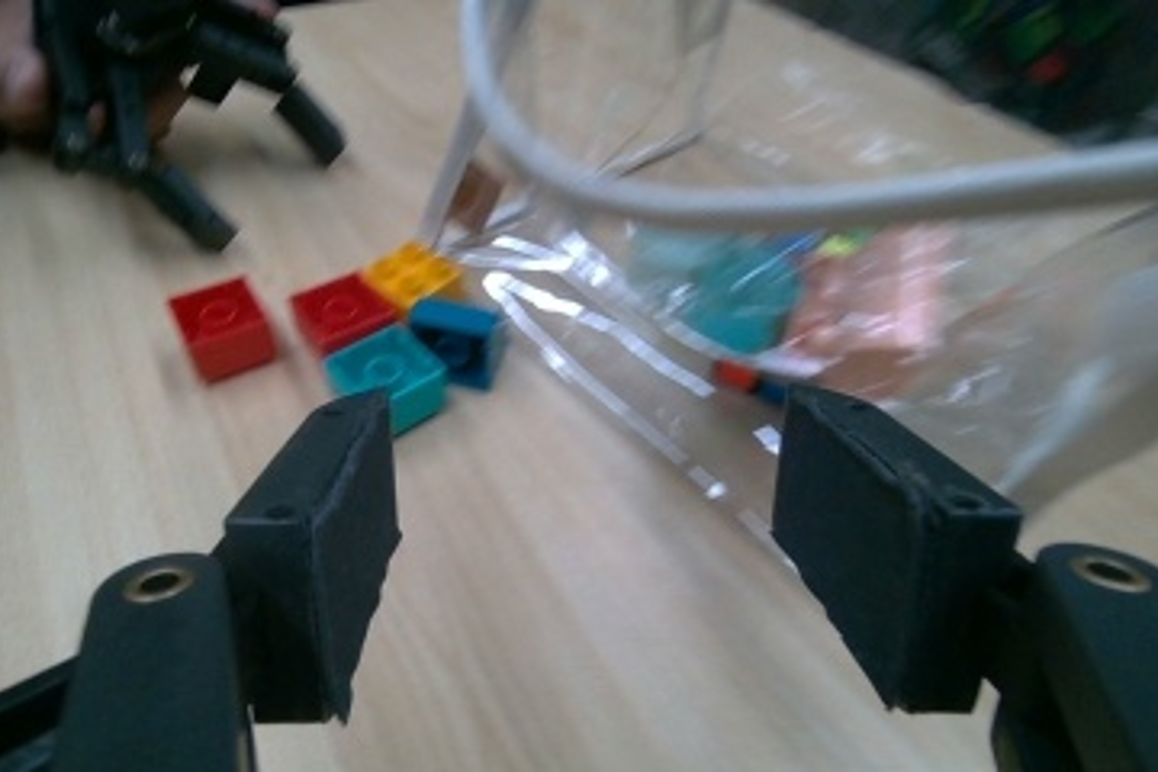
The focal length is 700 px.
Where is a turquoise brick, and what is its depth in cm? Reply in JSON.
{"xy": [387, 361], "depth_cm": 25.3}
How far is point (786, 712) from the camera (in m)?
0.20
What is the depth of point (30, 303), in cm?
29.5
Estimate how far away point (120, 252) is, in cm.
32.2
